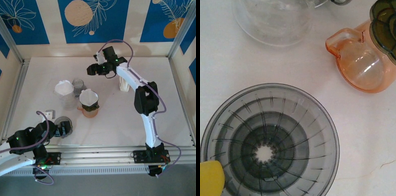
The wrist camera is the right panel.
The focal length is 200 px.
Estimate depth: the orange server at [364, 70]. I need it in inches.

10.6 in.

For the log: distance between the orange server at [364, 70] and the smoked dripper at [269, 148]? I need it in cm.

16.3 cm.

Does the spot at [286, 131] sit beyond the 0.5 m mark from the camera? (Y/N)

N.

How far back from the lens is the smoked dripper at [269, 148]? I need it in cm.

23.3 cm.

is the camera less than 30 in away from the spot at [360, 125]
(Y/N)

Y.

